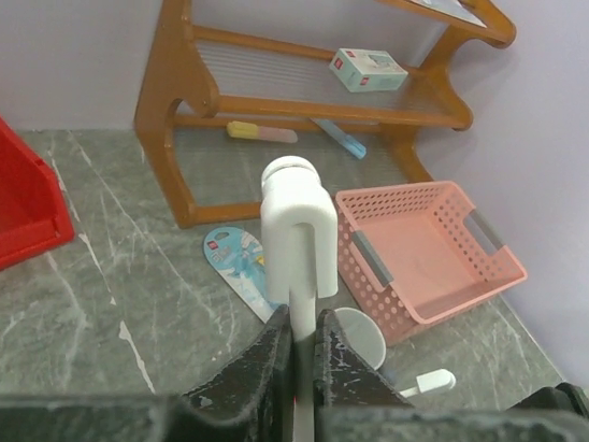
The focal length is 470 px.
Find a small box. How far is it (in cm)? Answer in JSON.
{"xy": [367, 70], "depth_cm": 63.8}
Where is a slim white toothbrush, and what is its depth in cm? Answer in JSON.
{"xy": [299, 231], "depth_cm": 10.3}
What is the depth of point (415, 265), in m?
0.735
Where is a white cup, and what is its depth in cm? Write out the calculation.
Position in the image: (358, 333)
Edge pixels: (337, 309), (385, 357)
Size in the image = √((385 - 337)² + (357 - 309)²) = 68 px
Physical size ≈ 6.5 cm
Depth = focal length · physical size / size in the image = 470 · 6.5 / 68 = 44.9 cm
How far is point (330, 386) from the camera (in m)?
0.083
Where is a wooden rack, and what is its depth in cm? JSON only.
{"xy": [164, 108], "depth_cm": 54.2}
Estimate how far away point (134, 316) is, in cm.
46.8
